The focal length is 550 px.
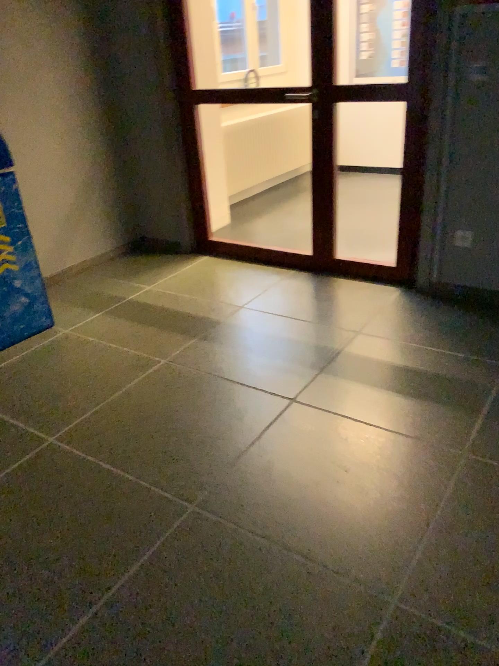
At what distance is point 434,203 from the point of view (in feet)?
9.66

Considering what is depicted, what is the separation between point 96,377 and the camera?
102 inches

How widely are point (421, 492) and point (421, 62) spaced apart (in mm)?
2085

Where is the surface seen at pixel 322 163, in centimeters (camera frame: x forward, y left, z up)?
(331, -44, 97)

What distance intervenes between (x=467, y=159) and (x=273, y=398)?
5.15 feet

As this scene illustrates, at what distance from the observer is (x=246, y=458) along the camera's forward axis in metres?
2.02

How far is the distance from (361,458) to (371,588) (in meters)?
0.53

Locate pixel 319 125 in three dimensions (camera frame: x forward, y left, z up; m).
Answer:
(3.19, -0.41, 1.16)

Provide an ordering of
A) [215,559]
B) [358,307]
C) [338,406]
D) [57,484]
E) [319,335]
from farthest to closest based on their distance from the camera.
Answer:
[358,307] > [319,335] > [338,406] > [57,484] > [215,559]

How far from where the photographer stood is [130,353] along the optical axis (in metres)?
2.78

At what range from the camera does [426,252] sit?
3090 millimetres

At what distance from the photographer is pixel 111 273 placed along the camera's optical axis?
3.86 m

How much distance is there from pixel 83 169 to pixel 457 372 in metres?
2.76

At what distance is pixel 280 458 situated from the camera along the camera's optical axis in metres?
2.01

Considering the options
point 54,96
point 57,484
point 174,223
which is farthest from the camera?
point 174,223

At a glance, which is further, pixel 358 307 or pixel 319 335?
pixel 358 307

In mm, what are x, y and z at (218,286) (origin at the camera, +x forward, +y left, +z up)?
(3512, 192, 252)

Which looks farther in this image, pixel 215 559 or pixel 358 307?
pixel 358 307

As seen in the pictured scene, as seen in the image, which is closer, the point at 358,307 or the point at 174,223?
the point at 358,307

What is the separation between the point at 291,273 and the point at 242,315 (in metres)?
0.68

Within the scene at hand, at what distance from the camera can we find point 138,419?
2283 millimetres

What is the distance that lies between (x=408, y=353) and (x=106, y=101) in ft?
8.92

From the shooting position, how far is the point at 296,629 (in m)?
1.41
